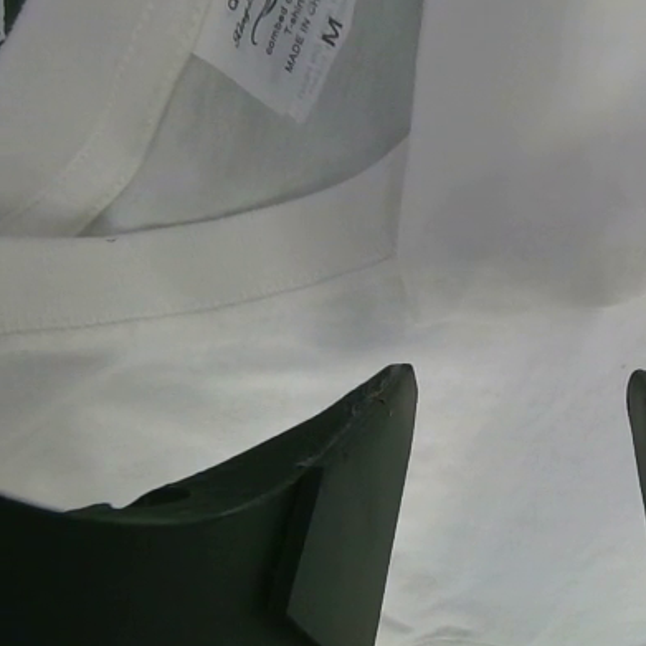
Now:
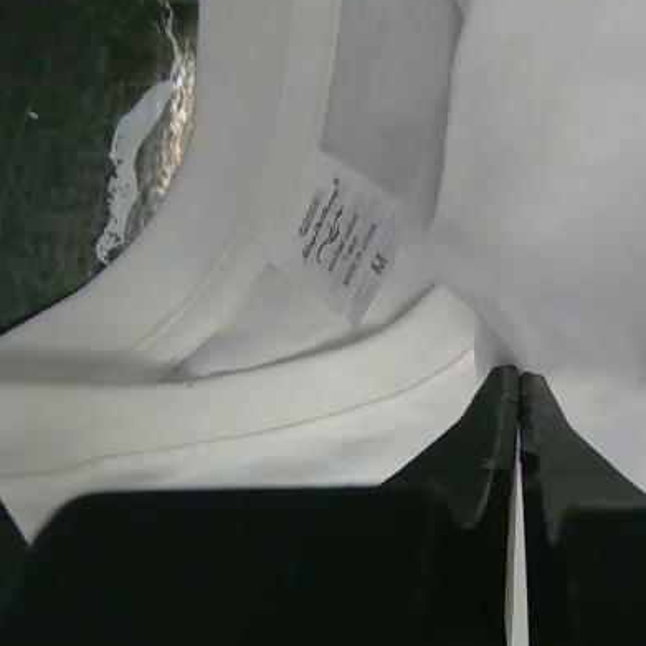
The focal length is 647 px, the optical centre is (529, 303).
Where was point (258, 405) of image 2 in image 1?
[210, 271]
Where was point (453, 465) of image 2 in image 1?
on the gripper
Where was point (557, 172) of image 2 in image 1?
out of view
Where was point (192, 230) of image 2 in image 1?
[88, 15]
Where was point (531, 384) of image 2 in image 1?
on the gripper
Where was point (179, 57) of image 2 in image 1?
out of view
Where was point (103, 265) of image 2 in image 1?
out of view
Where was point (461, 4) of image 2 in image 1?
out of view
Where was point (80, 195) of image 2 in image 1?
out of view
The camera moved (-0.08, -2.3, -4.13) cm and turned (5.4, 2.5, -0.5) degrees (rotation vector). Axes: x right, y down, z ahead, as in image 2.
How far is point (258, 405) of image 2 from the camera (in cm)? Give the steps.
Same point in image 1: (210, 271)
Lens distortion: small
With the camera's turn undone = (210, 271) rotated by (-5.4, -2.5, 0.5) degrees = (174, 329)
Parallax in x = 174 − 258 = -84 px
Pixels from centre = 174 − 529 = -355 px
Depth = (focal length × move right − pixels from centre × move ahead) / parallax = (647 × (-0.08) − (-355) × (-4.13)) / (-84) = (-51.76 − 1466.15) / (-84) = -1517.91 / (-84) = 18.1 cm
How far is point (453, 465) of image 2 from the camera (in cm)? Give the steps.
Same point in image 1: it moves with the camera, so can't triangulate
Depth ≈ 8.9 cm
